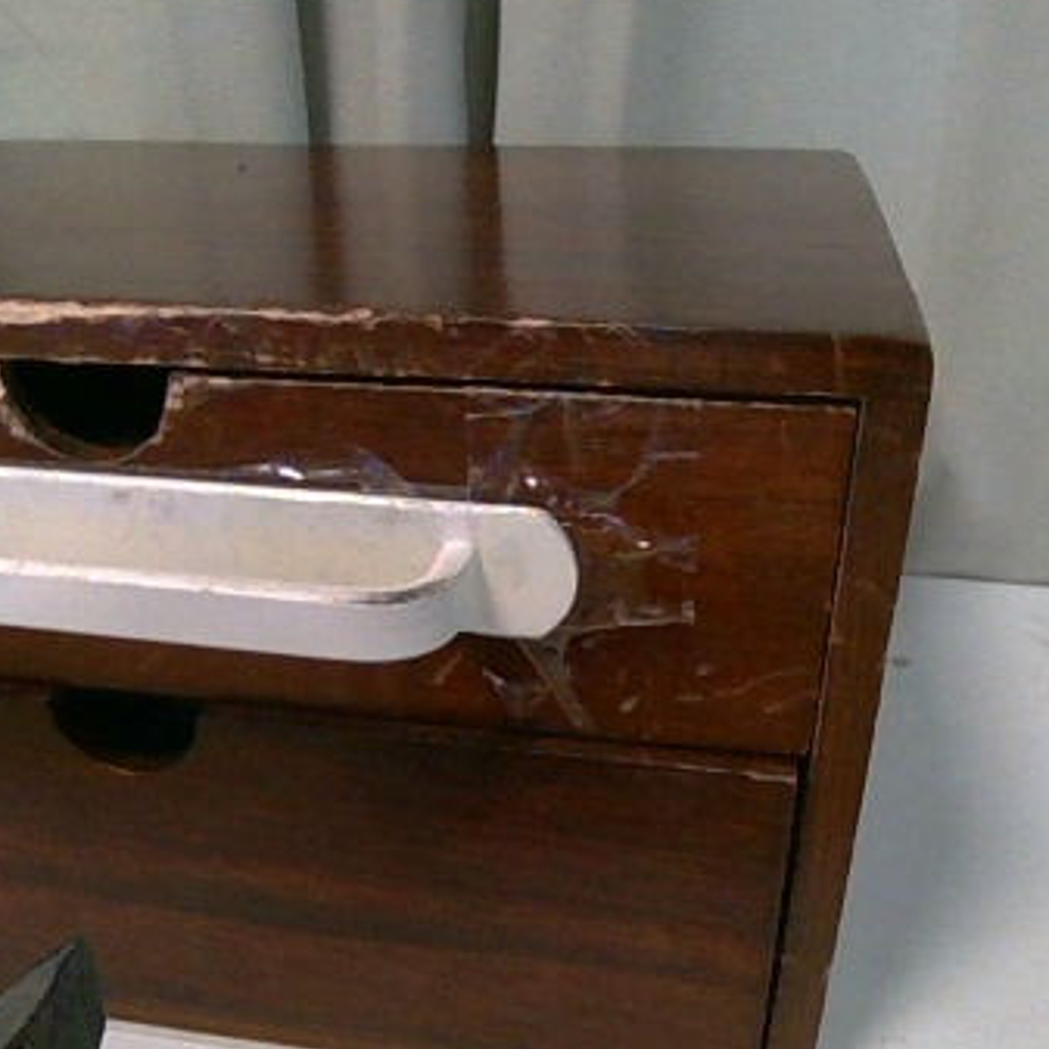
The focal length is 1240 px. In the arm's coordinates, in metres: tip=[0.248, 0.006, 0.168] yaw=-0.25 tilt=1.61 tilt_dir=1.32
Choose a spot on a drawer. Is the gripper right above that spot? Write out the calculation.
Drawer: at (733, 583)
Where the gripper would land: below the image
Gap right in the image ~ 0.042 m
Gap up in the image ~ 0.157 m
Image right, in the arm's axes = (cos(yaw), sin(yaw)) = (cos(-0.25), sin(-0.25)) = (0.969, -0.247)
Image up, in the arm's axes = (-sin(yaw), cos(yaw)) = (0.247, 0.969)
Move = gap right * image right + gap up * image up = 0.042 * (0.969, -0.247) + 0.157 * (0.247, 0.969) = (0.079, 0.142) m
Goal = tip + move = (0.248, 0.006) + (0.079, 0.142) = (0.327, 0.148) m
Distance to move = sqrt(0.079**2 + 0.142**2) = 0.162 m
Lined up (within 0.02 m)? 0.162 >= 0.02, so no
